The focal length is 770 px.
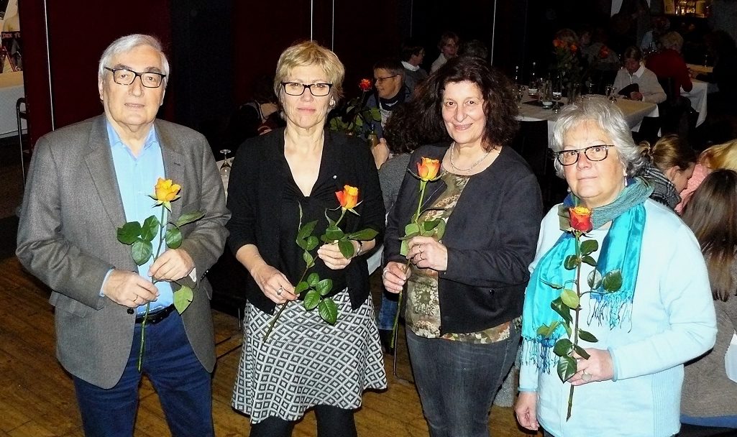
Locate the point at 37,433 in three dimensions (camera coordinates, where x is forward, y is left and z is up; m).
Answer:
(3.37, 1.44, -0.94)

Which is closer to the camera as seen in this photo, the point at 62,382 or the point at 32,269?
the point at 32,269

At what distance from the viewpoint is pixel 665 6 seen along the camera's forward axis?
42.7 ft

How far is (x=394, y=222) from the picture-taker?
2529mm

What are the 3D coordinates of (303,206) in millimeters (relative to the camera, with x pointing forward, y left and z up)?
(2402, 201, 37)

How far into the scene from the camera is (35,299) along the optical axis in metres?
4.76

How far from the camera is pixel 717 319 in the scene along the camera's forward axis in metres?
2.50

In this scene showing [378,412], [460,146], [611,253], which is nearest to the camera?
[611,253]

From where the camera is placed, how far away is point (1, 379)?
3.82 m

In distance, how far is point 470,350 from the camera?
2316 mm

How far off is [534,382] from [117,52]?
1512 mm

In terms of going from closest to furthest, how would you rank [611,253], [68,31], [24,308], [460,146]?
[611,253] < [460,146] < [24,308] < [68,31]

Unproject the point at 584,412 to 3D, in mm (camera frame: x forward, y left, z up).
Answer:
(2049, -571, -513)

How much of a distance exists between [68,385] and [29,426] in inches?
15.5

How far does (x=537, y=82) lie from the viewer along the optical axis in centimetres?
772

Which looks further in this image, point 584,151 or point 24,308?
point 24,308

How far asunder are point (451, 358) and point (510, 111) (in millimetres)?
767

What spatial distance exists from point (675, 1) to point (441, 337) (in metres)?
12.3

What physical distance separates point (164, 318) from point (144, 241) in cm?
32

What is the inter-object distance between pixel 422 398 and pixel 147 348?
0.87 metres

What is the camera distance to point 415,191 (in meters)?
2.43

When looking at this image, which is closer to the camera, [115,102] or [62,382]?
[115,102]

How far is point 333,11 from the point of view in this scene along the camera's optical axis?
909cm
